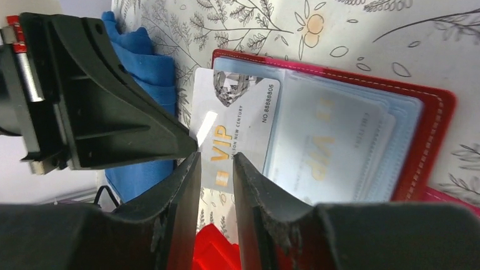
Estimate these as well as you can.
Prompt: Which half of the frame is the worse place to drop a tool that must not touch the part of the blue cloth located at (132,179), right or left?
Options: left | right
Response: left

Prompt: To centre the blue cloth located at (132,179) by extending the frame, which side should I extend, left or right?
Options: left | right
Response: left

Prompt: Moving sideways, through which edge could the dark red card holder located at (438,99) leave the frame after the shorter trip: left or right?
Options: left | right
Response: right

